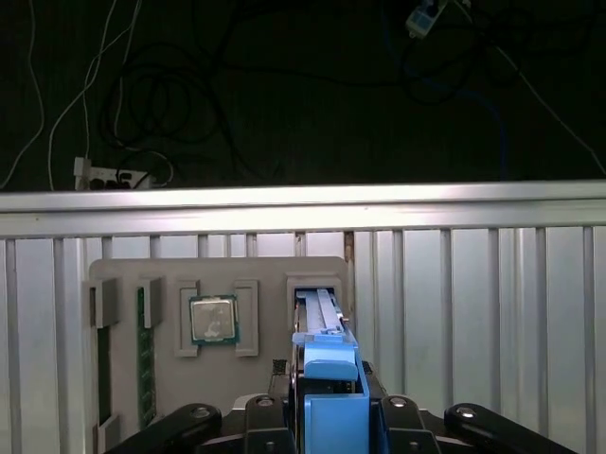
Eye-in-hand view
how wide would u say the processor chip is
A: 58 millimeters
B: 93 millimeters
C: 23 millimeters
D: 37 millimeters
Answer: D
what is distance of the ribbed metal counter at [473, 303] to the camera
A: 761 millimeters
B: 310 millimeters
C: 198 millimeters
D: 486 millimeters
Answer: B
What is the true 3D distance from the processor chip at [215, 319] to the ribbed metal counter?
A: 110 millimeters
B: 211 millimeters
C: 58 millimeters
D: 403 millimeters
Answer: B
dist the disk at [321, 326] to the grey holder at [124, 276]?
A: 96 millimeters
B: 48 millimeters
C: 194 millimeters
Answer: C
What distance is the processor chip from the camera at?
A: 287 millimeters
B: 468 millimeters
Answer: A
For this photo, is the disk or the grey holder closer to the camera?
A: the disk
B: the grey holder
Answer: A
